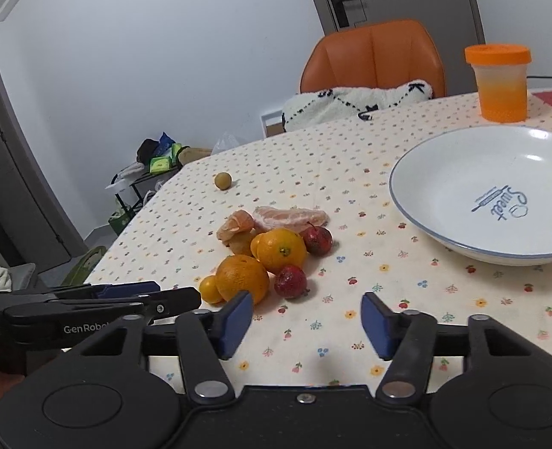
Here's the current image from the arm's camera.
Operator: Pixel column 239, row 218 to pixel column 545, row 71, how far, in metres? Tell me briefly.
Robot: Between pixel column 239, row 218 and pixel column 545, row 71, the distance is 1.356 m.
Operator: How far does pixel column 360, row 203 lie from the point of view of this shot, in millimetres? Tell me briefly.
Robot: Pixel column 360, row 203 appears at a camera distance of 315 mm.
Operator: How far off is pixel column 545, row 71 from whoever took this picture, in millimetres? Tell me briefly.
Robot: Seen from the camera, pixel column 545, row 71 lies at a depth of 820 mm.
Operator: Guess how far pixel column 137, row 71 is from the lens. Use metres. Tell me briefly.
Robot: The range from the camera to pixel column 137, row 71 is 1.755 m.
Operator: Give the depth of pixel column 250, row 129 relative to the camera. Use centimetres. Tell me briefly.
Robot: The camera is separated from pixel column 250, row 129 by 187.9 cm.
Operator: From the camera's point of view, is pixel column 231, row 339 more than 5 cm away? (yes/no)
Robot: yes
